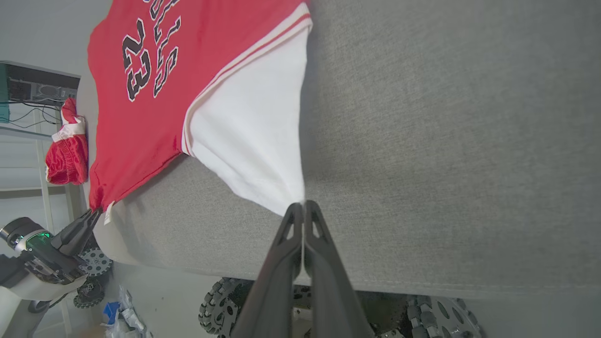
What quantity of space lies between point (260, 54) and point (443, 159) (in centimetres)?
13.4

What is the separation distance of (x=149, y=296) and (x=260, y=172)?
1.63 metres

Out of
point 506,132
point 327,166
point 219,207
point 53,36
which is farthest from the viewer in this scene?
point 53,36

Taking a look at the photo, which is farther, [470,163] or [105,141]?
[105,141]

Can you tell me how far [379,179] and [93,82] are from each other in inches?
22.53

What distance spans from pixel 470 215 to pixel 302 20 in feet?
0.49

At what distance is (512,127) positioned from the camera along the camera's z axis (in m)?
0.10

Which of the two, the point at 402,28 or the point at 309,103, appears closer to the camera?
the point at 402,28

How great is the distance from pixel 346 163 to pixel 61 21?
961 mm

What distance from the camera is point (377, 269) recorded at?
0.458ft

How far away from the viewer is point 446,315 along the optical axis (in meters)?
0.37

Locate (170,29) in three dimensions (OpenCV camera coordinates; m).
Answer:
(-0.131, -0.141, 0.231)

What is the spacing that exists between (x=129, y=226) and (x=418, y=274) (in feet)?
1.37

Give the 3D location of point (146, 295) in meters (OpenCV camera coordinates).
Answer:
(-0.899, 0.752, 1.338)

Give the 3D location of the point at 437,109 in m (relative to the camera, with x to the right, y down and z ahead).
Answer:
(0.072, -0.030, 0.119)

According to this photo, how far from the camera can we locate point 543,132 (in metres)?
0.09

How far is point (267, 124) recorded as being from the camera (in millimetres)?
156

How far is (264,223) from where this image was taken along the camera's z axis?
193 millimetres

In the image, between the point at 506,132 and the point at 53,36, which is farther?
the point at 53,36

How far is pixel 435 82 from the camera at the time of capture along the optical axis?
11.8 centimetres

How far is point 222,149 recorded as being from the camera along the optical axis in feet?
0.58

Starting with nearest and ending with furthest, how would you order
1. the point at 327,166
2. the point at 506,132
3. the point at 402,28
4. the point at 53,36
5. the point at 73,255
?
the point at 506,132 < the point at 402,28 < the point at 327,166 < the point at 73,255 < the point at 53,36

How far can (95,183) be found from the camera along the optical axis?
1.155ft
